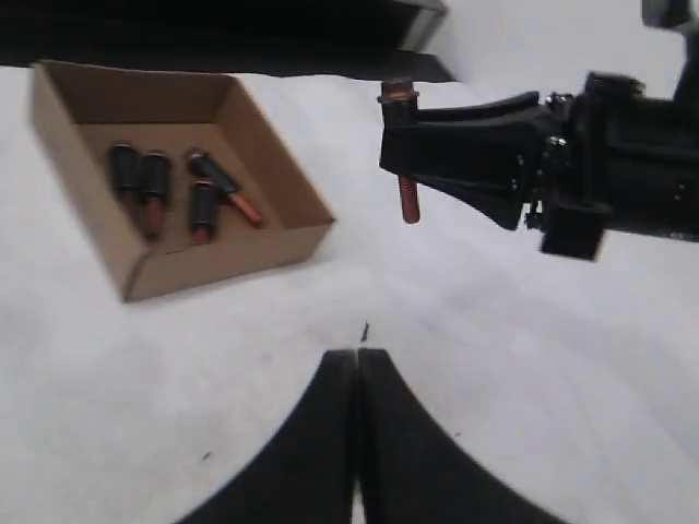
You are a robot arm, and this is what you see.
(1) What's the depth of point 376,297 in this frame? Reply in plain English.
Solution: In this image, the depth of point 376,297 is roughly 44.0 cm.
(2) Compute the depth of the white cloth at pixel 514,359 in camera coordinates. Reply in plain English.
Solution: The white cloth at pixel 514,359 is at a depth of 46.4 cm.
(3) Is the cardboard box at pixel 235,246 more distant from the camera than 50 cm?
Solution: no
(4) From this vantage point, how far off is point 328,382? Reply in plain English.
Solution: Measured from the camera, point 328,382 is 9.8 cm away.
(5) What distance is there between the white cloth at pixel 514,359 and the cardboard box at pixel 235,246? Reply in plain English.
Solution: A string stretched from the white cloth at pixel 514,359 to the cardboard box at pixel 235,246 would measure 26.2 cm.
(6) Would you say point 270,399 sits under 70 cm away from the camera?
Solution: yes
